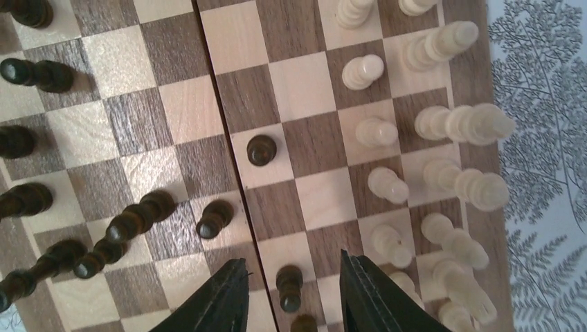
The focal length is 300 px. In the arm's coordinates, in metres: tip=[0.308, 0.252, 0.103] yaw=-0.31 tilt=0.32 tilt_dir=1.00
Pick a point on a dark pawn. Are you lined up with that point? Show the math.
Dark pawn: pixel (48, 74)
Going straight down, the gripper lands at: (292, 212)
Gap right in the image ≈ -0.113 m
Gap up in the image ≈ 0.073 m
Image right, in the arm's axes = (cos(yaw), sin(yaw)) = (cos(-0.31), sin(-0.31)) = (0.952, -0.305)
Image up, in the arm's axes = (-sin(yaw), cos(yaw)) = (0.305, 0.952)
Move = gap right * image right + gap up * image up = -0.113 * (0.952, -0.305) + 0.073 * (0.305, 0.952) = (-0.085, 0.104) m
New position = tip + move = (0.308, 0.252) + (-0.085, 0.104) = (0.223, 0.356) m
Distance to move = sqrt((-0.085)^2 + 0.104^2) = 0.134 m
Lined up (within 0.02 m)? 0.134 >= 0.02, so no
